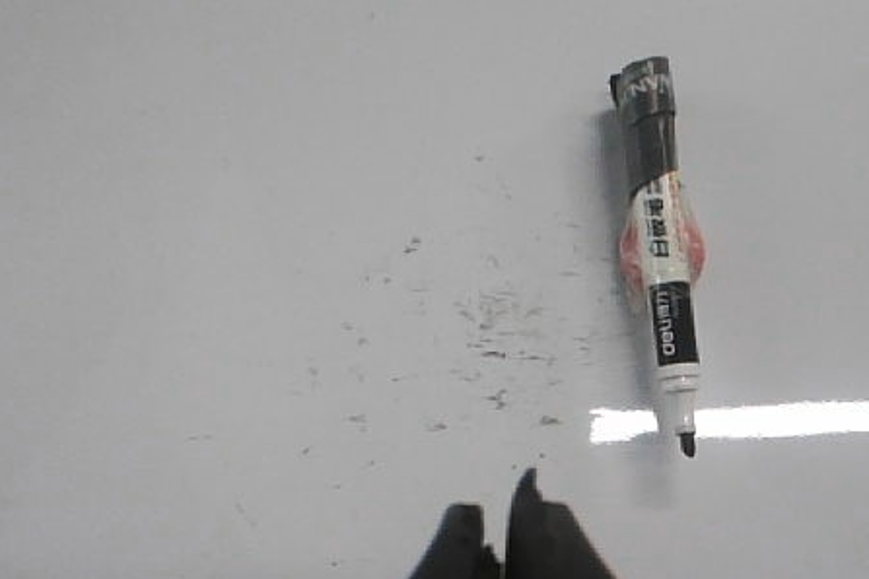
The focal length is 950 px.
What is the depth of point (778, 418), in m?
0.34
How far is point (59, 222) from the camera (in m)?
0.36
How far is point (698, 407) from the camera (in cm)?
34.1
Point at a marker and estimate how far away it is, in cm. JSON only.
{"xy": [660, 243], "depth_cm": 32.5}
